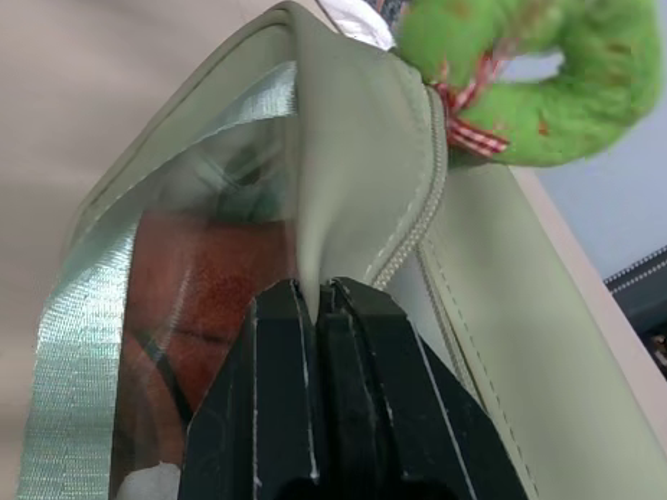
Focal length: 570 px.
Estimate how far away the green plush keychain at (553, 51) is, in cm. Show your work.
Real span ≈ 5.7 cm
Edges: (420, 73), (658, 35)
Span in the image = √((658 − 420)² + (73 − 35)²) = 241 px
Distance = focal length × real span / span in the image = 570 × 5.7 / 241 = 13.5 cm
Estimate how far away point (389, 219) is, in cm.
11.6
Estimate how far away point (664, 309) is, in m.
0.700
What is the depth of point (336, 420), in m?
0.065
